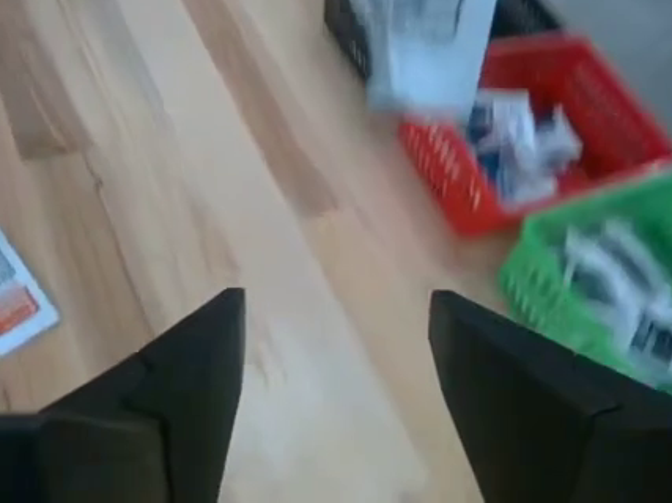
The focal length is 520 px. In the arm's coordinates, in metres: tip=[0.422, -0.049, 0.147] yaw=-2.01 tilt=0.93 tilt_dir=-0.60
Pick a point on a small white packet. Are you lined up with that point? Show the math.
Small white packet: pixel (3, 301)
Where the gripper would land if it went straight down: (244, 432)
Offset right in the image ≈ -0.119 m
Offset up in the image ≈ 0.053 m
Image right, in the arm's axes = (cos(yaw), sin(yaw)) = (cos(-2.01), sin(-2.01)) = (-0.425, -0.905)
Image up, in the arm's axes = (-sin(yaw), cos(yaw)) = (0.905, -0.425)
Move = offset right × image right + offset up × image up = -0.119 × (-0.425, -0.905) + 0.053 × (0.905, -0.425) = (0.099, 0.085) m
New position = tip + move = (0.422, -0.049) + (0.099, 0.085) = (0.521, 0.036) m
Length of the move = √(0.099² + 0.085²) = 0.130 m
Lined up (within 0.02 m)? 0.130 ≥ 0.02, so no
